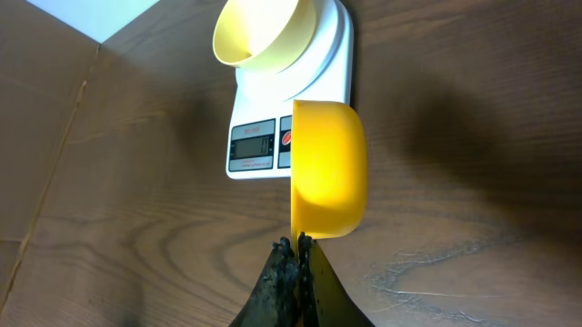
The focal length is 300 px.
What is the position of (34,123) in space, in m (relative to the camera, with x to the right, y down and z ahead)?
(-0.666, -0.100, 0.766)

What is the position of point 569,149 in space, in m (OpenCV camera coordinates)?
(0.178, -0.008, 0.185)

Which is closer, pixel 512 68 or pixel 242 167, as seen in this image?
pixel 512 68

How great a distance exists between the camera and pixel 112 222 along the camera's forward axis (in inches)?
19.89

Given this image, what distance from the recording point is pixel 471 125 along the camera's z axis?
22.2 cm

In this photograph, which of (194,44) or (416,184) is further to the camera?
(194,44)

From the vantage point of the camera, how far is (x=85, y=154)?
68.7 cm

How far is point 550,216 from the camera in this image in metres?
0.180

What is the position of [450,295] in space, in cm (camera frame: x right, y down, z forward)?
(11.0, 9.0, 19.8)

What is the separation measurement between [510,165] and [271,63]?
0.709 ft

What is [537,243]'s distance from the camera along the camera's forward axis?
0.180m

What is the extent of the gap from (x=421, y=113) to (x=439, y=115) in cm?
1.5

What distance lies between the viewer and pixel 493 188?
20.2cm

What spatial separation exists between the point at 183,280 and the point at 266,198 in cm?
15.2

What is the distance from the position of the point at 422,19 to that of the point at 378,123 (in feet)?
0.358

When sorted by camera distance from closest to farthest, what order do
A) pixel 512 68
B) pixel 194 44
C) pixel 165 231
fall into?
pixel 512 68 → pixel 165 231 → pixel 194 44

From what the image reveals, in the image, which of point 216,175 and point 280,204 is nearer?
point 280,204

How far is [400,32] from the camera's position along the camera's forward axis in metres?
0.285

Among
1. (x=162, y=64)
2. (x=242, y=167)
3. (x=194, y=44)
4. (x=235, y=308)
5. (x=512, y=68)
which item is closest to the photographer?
(x=512, y=68)

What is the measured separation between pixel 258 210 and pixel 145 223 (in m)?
0.226

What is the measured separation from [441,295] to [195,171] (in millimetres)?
323

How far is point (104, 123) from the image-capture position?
0.678m

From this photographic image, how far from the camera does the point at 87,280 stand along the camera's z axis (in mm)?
492
